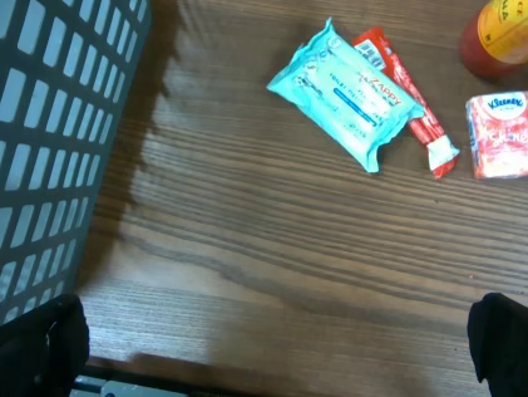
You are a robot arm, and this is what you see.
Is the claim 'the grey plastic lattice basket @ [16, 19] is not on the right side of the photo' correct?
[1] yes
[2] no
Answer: 1
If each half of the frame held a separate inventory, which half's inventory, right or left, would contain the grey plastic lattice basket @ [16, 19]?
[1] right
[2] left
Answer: 2
